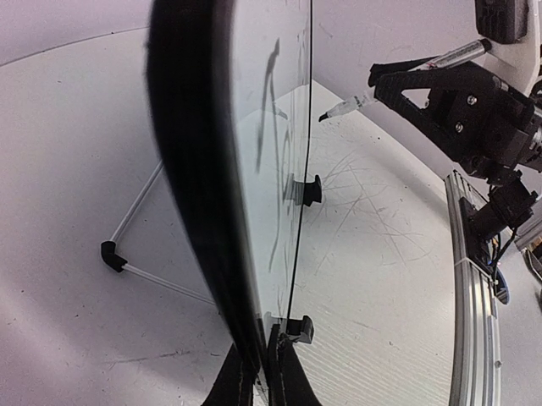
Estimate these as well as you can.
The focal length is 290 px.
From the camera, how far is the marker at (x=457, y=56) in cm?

14.9 centimeters.

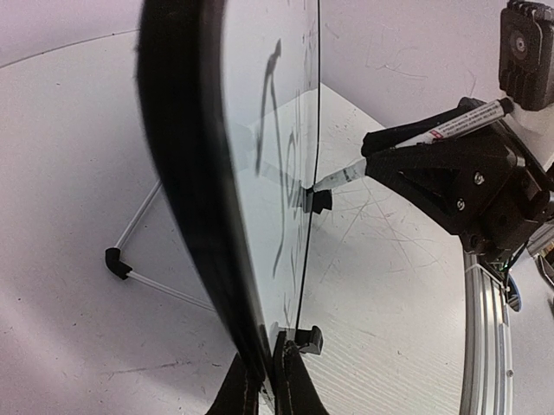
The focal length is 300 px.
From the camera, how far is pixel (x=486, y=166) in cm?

12.3 centimeters.

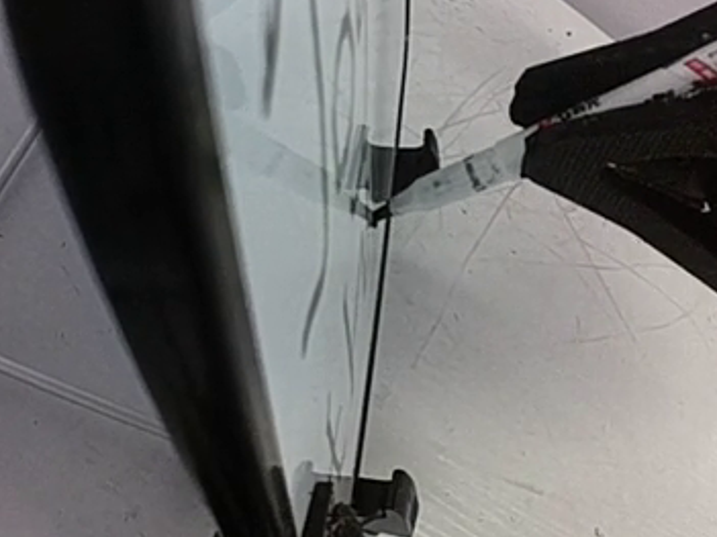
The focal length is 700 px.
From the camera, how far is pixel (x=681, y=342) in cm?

38.1 centimeters.

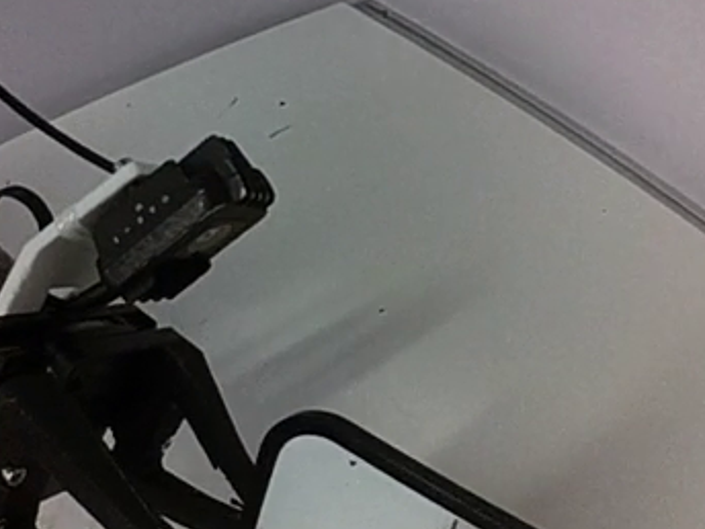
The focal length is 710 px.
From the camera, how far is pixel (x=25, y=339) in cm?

20.3 centimeters.

